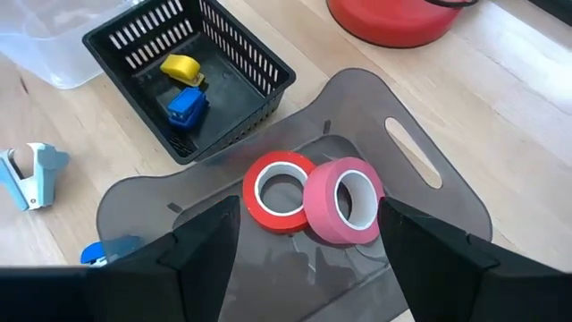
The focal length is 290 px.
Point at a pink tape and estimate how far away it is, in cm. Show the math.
Pixel: (349, 171)
Edge pixels: (343, 158), (343, 242)
Size in the image = 242 - 158 = 84 px
Physical size ~ 5.9 cm
Distance = focal length * physical size / size in the image = 290 * 5.9 / 84 = 20.4 cm
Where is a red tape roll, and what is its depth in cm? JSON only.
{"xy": [281, 162], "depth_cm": 22.9}
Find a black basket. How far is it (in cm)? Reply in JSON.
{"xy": [188, 27], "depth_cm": 29.8}
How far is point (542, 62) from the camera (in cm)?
29.6
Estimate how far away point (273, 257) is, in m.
0.232
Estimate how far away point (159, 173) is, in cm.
25.8
